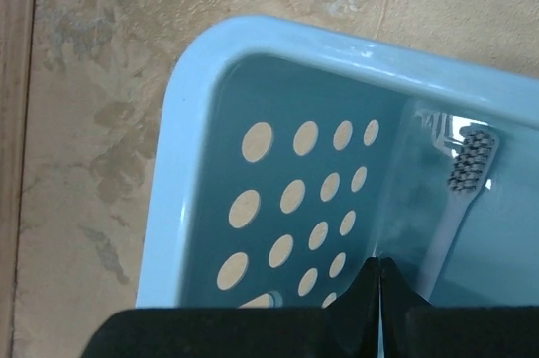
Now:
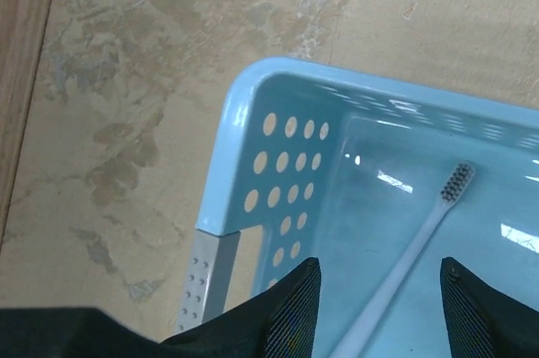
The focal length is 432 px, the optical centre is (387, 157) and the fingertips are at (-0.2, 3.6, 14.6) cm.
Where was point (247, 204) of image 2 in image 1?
[223, 278]
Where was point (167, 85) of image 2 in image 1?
[170, 52]
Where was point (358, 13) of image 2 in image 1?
out of view
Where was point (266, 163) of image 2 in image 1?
[257, 207]
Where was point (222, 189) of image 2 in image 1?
[163, 269]
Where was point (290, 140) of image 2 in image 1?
[306, 159]
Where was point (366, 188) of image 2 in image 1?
[431, 215]
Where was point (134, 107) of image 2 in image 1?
[134, 81]
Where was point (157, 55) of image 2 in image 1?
[156, 11]
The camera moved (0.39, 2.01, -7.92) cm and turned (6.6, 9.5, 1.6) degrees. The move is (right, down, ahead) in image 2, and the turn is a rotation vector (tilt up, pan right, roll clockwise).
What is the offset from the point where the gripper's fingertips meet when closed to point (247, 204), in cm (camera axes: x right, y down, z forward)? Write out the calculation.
Match in image 1: (223, 278)
Lens distortion: small
With the camera's turn undone = (223, 278) rotated by (-6.6, -9.5, -1.6) degrees = (130, 353)
Disparity in y = 353 - 204 = 149 px
Pixels from centre = 353 - 157 = 196 px
Depth = (focal length * move down - pixels from centre * move ahead) / disparity = (432 * 2.01 - 196 * (-7.92)) / 149 = (868.32 - (-1552.32)) / 149 = 2420.64 / 149 = 16.2 cm
Right of the camera = (x - centre x) * depth / focal length = (247 - 387) * 16.2 / 432 = -5.2 cm
Down from the camera = (y - centre y) * depth / focal length = (204 - 157) * 16.2 / 432 = 1.8 cm
From the fingertips = (right, down, depth) - fingertips = (-5.2, 1.8, 16.2) - (-0.2, 3.6, 14.6) = (-5.0, -1.8, 1.6) cm
Between the fingers? no
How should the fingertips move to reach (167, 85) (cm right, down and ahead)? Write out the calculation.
Match in image 1: (170, 52)
Lens distortion: small
With the camera's turn undone = (170, 52) rotated by (-6.6, -9.5, -1.6) degrees = (75, 103)
Disparity in x = 75 - 167 = -92 px
Pixels from centre = 75 - 387 = -312 px
Depth = (focal length * move right - pixels from centre * move ahead) / disparity = (432 * 0.39 - (-312) * (-7.92)) / (-92) = (168.48 - 2471.04) / (-92) = -2302.56 / (-92) = 25.0 cm
Right of the camera = (x - centre x) * depth / focal length = (167 - 387) * 25.0 / 432 = -12.7 cm
Down from the camera = (y - centre y) * depth / focal length = (85 - 157) * 25.0 / 432 = -4.2 cm
From the fingertips = (right, down, depth) - fingertips = (-12.7, -4.2, 25.0) - (-0.2, 3.6, 14.6) = (-12.5, -7.8, 10.4) cm
Between the fingers? no
